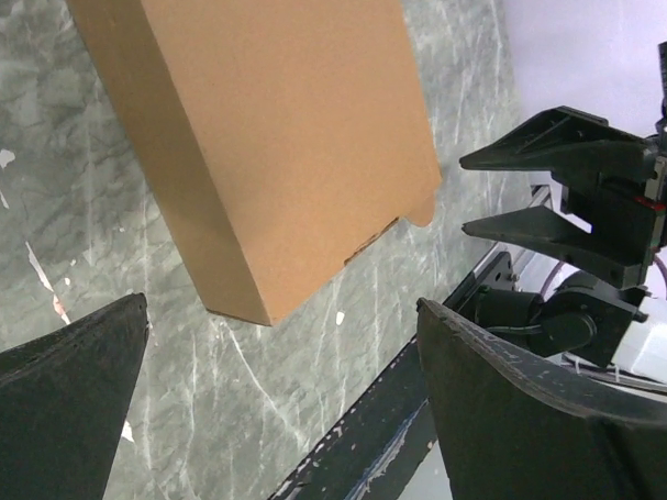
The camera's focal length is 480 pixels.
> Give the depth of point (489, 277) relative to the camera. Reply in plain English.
Roughly 55.2 cm.
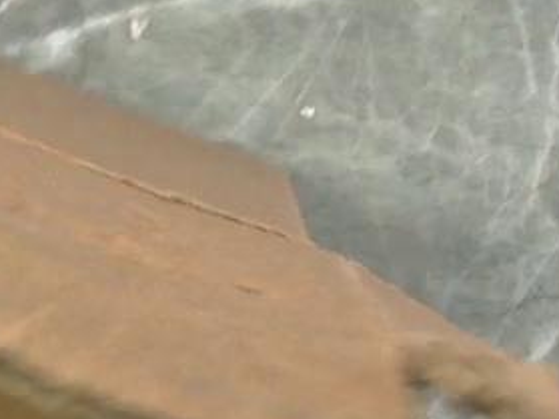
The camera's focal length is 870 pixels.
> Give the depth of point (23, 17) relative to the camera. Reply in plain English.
Roughly 34.7 cm.
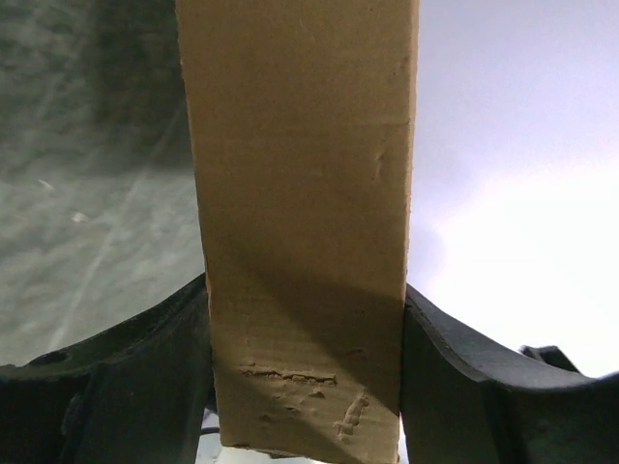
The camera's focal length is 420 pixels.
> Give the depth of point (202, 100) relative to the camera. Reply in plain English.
Roughly 10.6 cm.
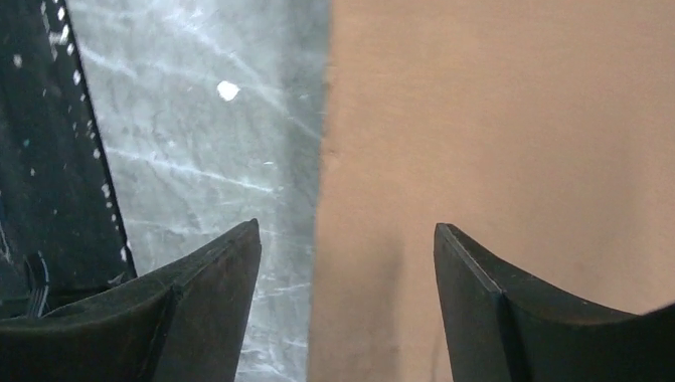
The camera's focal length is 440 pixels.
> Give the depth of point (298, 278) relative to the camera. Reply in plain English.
Roughly 25.9 cm.
